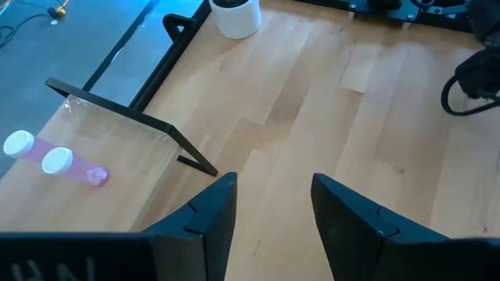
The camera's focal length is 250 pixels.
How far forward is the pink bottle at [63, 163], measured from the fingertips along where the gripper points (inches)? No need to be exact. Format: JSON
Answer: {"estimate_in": 5}
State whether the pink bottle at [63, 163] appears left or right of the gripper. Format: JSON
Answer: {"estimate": "left"}
